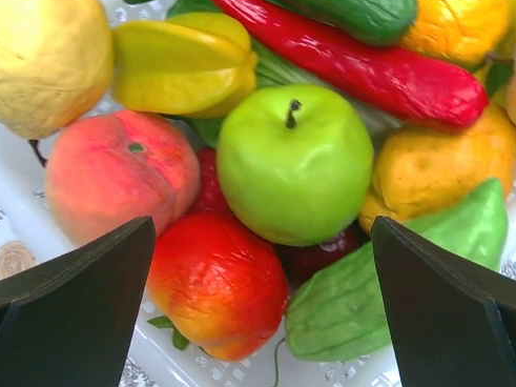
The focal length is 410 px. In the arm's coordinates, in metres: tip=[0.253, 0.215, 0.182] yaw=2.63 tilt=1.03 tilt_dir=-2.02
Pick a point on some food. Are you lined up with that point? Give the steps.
Food: at (25, 32)
Where the gripper would land, going straight down: (271, 229)
Offset right in the picture ~ -0.095 m
Offset up in the picture ~ 0.077 m
Picture right, in the arm's axes = (cos(yaw), sin(yaw)) = (cos(2.63), sin(2.63)) = (-0.872, 0.490)
Picture up, in the arm's axes = (-sin(yaw), cos(yaw)) = (-0.490, -0.872)
Move = offset right * picture right + offset up * picture up = -0.095 * (-0.872, 0.490) + 0.077 * (-0.490, -0.872) = (0.045, -0.114) m
Goal = tip + move = (0.253, 0.215) + (0.045, -0.114) = (0.298, 0.101) m
Length of the move = sqrt(0.045**2 + (-0.114)**2) = 0.123 m
Lined up (within 0.02 m)? 0.123 >= 0.02, so no
